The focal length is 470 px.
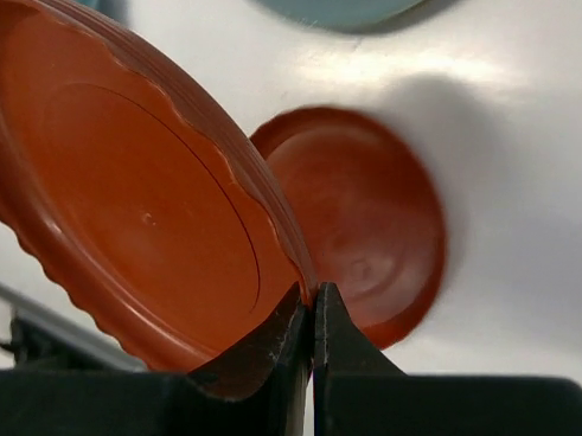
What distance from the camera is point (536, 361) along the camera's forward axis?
0.27 meters

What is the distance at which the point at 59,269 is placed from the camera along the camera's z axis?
0.738 feet

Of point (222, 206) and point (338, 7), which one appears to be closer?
point (222, 206)

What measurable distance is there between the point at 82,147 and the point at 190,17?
22.0cm

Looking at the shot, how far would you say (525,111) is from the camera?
249mm

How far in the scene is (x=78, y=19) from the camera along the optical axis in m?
0.13

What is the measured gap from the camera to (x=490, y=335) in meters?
0.28

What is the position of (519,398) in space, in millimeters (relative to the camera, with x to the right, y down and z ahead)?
(16, 13, 31)

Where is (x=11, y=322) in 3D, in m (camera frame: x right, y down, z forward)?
(-0.347, 0.131, 0.603)

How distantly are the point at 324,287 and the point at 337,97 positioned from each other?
20.1 centimetres

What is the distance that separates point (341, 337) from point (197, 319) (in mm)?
117

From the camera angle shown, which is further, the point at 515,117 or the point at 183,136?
the point at 515,117

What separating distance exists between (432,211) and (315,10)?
0.14m

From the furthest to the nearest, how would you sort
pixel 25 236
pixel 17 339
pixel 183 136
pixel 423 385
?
pixel 17 339
pixel 25 236
pixel 183 136
pixel 423 385

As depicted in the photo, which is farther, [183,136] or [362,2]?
[362,2]

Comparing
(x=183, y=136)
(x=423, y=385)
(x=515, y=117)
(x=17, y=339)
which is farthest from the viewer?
(x=17, y=339)

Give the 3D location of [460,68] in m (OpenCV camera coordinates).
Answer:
(0.098, -0.087, 0.263)

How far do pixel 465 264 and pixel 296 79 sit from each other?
16.7 centimetres

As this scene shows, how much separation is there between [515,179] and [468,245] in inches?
1.94

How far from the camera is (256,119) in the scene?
1.138 ft

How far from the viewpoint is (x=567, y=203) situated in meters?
0.25

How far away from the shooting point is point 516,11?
242mm

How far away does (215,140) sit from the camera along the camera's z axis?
12.0 cm
